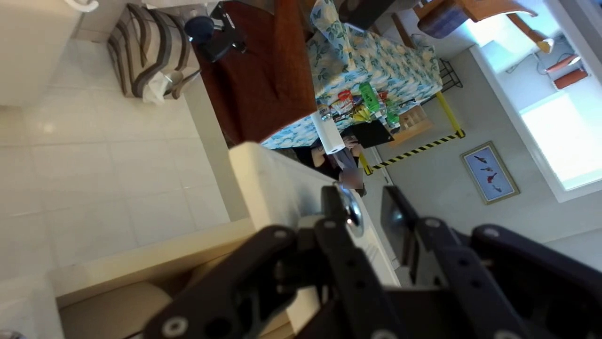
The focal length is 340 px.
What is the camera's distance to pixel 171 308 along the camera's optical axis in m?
0.09

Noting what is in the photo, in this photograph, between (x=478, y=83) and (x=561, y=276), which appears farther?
(x=478, y=83)

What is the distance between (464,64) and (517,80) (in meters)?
0.65

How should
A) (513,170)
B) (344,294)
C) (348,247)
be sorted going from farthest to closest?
(513,170), (348,247), (344,294)

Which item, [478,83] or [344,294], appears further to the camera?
[478,83]

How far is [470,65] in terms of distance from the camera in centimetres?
446.0

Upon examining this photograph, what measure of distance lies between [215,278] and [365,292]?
4.2 centimetres

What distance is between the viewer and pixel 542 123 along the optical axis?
4.06 m

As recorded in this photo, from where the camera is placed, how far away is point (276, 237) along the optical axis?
0.12 m

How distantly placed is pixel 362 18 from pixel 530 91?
4662mm

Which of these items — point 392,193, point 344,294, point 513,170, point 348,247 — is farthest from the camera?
point 513,170

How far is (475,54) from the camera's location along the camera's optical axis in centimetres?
441.7

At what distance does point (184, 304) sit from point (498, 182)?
4.76 metres

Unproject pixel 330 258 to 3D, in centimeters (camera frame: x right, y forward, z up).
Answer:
(0.8, 9.9, -2.5)

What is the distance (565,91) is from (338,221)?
4928 mm

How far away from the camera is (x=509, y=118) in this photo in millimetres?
4166

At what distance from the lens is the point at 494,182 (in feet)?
13.81

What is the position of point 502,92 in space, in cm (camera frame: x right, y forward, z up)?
(244.6, 421.4, 94.5)

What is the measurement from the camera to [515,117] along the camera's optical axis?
13.556 feet

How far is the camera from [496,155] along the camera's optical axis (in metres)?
4.21

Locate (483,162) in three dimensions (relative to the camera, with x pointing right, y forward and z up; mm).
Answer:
(2247, 4273, 93)

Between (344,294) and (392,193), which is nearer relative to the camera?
(344,294)

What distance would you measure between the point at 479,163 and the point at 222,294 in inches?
187.73
